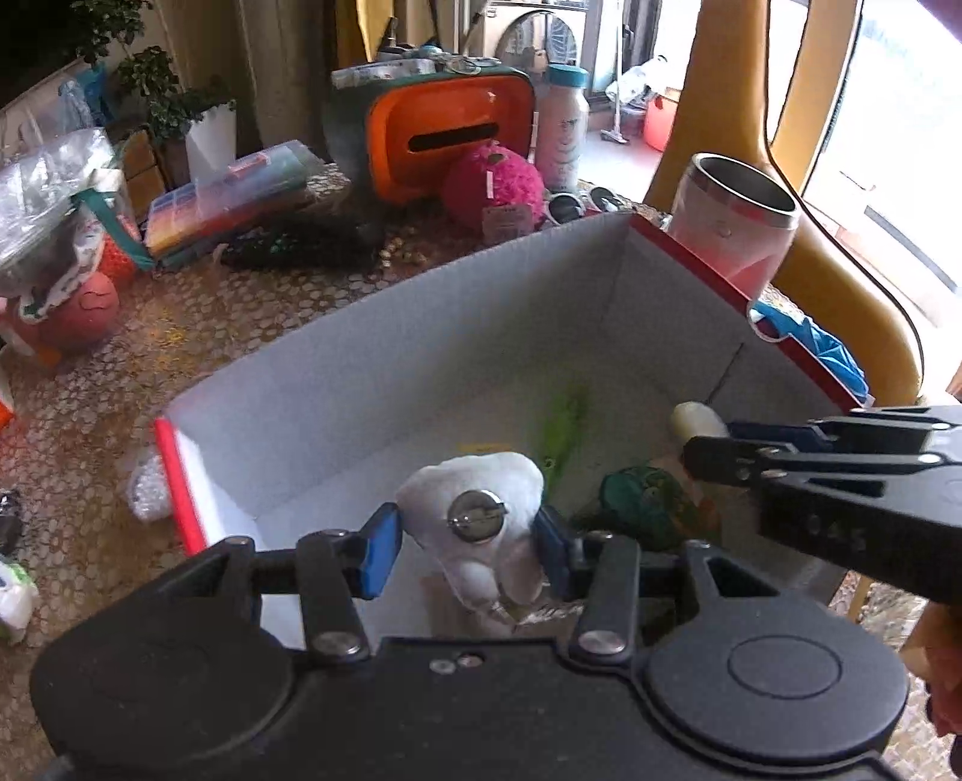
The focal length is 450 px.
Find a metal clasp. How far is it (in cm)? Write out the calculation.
Location: (475, 504)
Edge pixels: (450, 506), (502, 526)
Size in pixels = sqrt((502 - 450)**2 + (526 - 506)**2) = 56 px
Physical size ~ 1.8 cm
Depth = focal length * physical size / size in pixels = 450 * 1.8 / 56 = 14.5 cm
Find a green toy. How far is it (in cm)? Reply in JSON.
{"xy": [563, 433], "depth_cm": 26.2}
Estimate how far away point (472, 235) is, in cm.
39.9
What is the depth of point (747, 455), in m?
0.135
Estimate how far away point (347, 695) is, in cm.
4.9
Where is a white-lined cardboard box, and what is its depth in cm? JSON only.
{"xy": [421, 336], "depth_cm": 22.0}
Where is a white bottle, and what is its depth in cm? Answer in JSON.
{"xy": [563, 125], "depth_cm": 36.9}
